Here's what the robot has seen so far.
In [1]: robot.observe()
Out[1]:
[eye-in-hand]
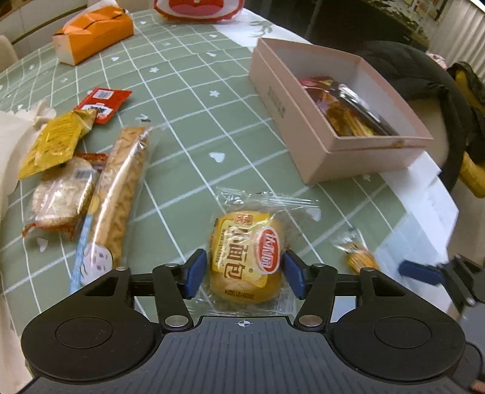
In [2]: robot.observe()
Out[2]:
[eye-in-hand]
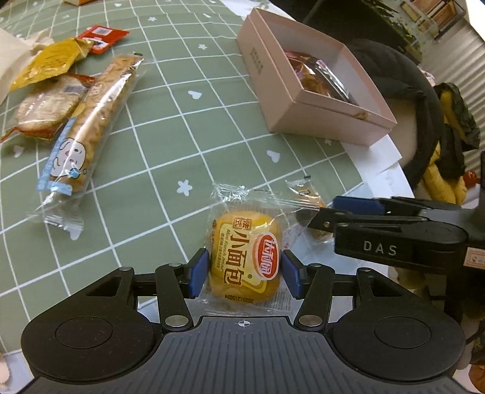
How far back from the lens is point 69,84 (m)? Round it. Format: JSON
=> {"value_m": 0.15}
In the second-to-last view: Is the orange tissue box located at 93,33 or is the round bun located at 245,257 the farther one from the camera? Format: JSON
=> {"value": "orange tissue box"}
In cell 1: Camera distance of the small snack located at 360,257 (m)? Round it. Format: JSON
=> {"value_m": 0.19}
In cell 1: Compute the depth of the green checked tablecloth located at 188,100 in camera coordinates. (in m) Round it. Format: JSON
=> {"value_m": 0.26}
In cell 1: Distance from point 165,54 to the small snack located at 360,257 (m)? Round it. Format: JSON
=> {"value_m": 0.41}
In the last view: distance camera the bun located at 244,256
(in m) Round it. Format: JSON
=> {"value_m": 0.13}
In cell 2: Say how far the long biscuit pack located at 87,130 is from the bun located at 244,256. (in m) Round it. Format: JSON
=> {"value_m": 0.15}
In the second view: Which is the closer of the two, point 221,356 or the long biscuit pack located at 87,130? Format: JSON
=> {"value": "point 221,356"}
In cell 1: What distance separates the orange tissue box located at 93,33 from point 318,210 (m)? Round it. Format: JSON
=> {"value_m": 0.48}
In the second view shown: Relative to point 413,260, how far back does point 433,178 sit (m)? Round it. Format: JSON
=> {"value_m": 1.16}
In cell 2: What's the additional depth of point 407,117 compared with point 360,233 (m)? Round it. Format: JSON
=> {"value_m": 0.40}
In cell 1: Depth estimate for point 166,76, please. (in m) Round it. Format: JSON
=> {"value_m": 0.28}
